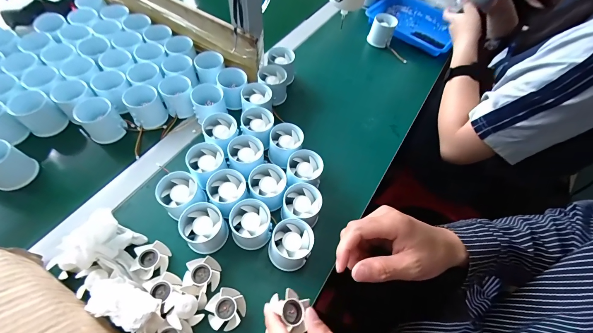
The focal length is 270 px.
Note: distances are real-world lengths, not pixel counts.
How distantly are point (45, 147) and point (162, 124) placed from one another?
202 mm

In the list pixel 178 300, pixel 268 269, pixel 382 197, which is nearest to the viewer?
pixel 178 300

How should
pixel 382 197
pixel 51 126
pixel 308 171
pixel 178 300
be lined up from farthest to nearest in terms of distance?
1. pixel 382 197
2. pixel 51 126
3. pixel 308 171
4. pixel 178 300

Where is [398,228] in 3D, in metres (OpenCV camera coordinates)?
(0.103, 0.063, 0.273)

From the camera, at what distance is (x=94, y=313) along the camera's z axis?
0.290 meters

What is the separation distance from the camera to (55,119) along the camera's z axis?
442 mm

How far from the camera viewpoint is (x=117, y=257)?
0.339 m

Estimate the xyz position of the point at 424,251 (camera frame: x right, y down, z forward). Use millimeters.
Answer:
(130, 86, 275)

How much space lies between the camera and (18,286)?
26.4cm

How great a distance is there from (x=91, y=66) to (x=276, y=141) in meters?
0.355

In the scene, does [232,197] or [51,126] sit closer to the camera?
[232,197]

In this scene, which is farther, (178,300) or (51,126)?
(51,126)

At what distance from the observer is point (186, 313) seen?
0.308 metres

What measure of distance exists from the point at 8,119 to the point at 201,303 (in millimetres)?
415

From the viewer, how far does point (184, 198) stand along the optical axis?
0.359 meters

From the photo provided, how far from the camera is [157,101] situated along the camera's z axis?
462mm

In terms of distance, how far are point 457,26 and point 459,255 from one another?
1.727 feet

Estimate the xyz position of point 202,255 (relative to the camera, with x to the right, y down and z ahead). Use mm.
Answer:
(-125, 118, 360)

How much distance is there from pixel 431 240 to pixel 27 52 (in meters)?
0.696

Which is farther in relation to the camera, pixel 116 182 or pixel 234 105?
pixel 234 105

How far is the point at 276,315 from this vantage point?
26.7 cm

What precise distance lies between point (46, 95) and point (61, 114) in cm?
3.3

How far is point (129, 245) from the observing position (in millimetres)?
352
